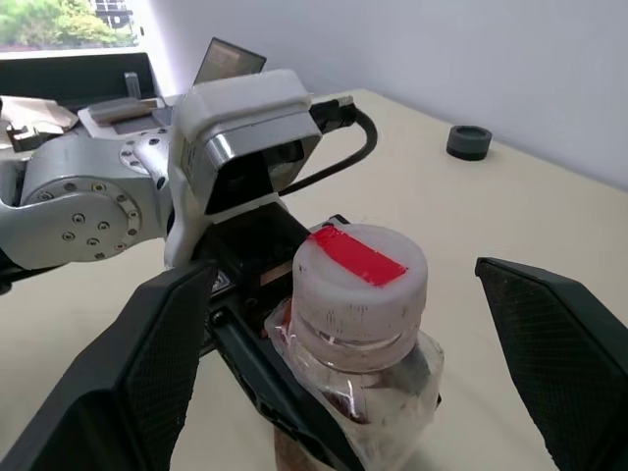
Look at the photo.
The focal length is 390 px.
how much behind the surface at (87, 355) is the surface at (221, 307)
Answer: The difference in camera distance, the surface at (221, 307) minus the surface at (87, 355), is 0.090 meters.
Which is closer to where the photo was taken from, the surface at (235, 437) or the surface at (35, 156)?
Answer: Looking at the surface at (235, 437) and the surface at (35, 156), what sits nearer the lens is the surface at (35, 156).
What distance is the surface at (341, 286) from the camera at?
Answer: The surface at (341, 286) has a depth from the camera of 0.107 meters.
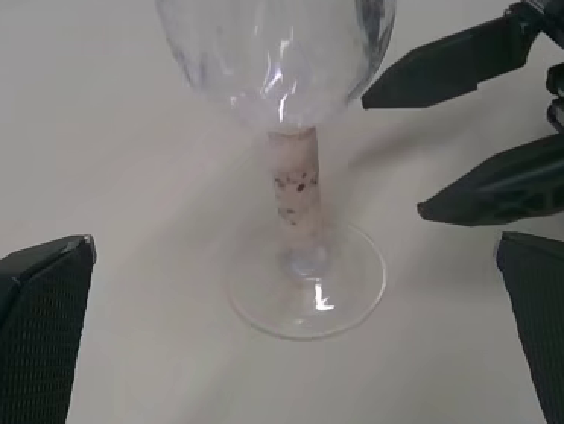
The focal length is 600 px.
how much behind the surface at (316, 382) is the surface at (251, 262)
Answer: The difference in camera distance, the surface at (251, 262) minus the surface at (316, 382), is 0.045 meters.
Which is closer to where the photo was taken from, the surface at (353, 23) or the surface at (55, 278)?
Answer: Looking at the surface at (353, 23) and the surface at (55, 278), what sits nearer the lens is the surface at (55, 278).
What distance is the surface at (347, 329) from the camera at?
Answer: The surface at (347, 329) has a depth from the camera of 0.235 meters.
